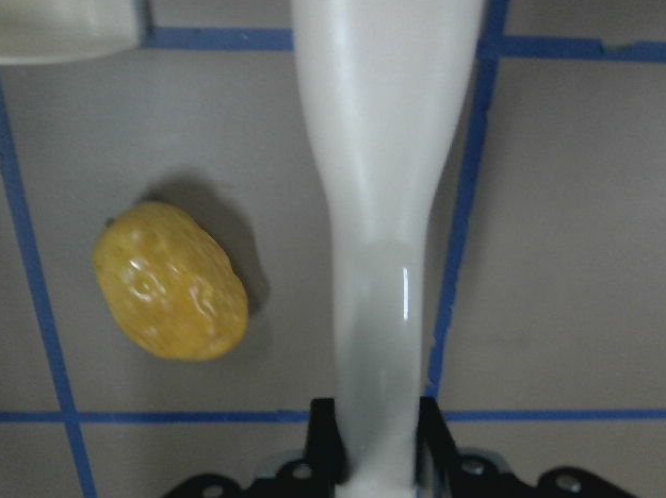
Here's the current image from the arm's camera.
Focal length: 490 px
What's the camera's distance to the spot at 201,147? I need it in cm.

The camera is 25.2 cm from the spot at 201,147.

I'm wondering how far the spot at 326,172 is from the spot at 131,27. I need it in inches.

I'd say 6.4 in.

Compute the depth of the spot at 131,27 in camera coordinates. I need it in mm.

Somewhere near 224 mm.

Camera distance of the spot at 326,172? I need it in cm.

Approximately 11.9 cm.

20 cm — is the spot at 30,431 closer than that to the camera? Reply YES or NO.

NO.

